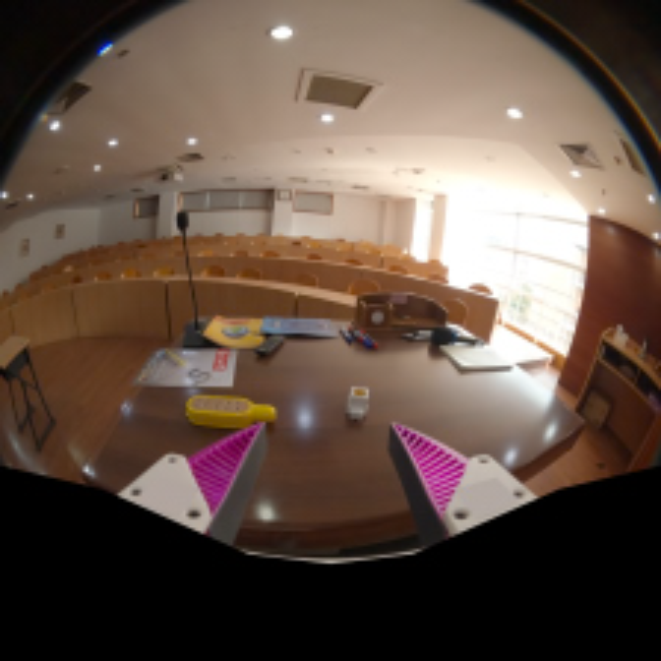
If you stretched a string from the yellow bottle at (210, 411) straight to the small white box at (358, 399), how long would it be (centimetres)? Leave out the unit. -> 30.2
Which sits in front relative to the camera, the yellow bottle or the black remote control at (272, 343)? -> yellow bottle
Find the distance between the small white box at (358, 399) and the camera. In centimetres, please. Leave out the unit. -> 53.4
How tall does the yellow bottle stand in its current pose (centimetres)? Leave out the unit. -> 3.7
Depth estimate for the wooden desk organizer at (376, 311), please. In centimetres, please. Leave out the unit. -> 101.6
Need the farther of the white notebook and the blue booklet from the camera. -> blue booklet
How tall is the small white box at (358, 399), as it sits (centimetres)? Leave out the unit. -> 3.7
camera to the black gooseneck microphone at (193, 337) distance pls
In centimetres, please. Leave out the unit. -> 75.8
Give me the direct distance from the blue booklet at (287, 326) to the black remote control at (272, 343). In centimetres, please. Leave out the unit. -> 20.2
